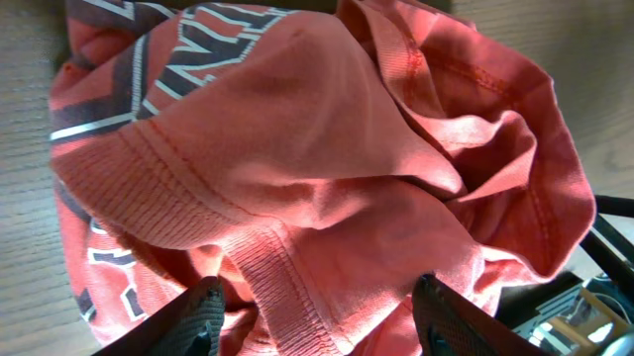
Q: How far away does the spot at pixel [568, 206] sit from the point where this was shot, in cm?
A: 11.2
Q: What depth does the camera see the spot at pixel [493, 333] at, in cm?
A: 6.0
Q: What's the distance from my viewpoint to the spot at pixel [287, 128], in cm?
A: 7.1
